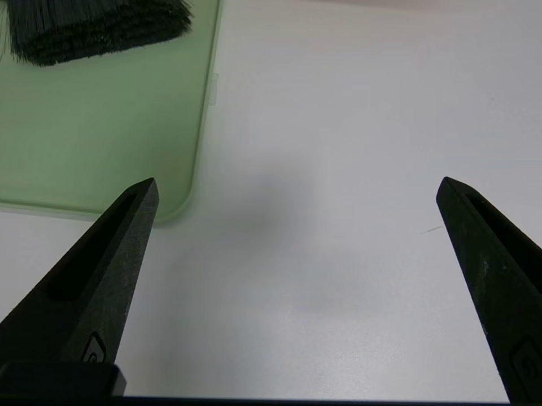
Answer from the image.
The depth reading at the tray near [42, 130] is 31.1 centimeters.
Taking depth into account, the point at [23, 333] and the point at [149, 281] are 23.7 centimeters apart.
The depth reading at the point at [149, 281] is 29.0 centimeters.
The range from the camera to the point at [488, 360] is 28.3 centimeters.
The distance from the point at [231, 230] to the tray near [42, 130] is 18.5 centimeters.
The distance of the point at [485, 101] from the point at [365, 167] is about 12.7 centimeters.
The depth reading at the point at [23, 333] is 6.3 centimeters.
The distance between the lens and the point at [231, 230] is 29.9 centimeters.
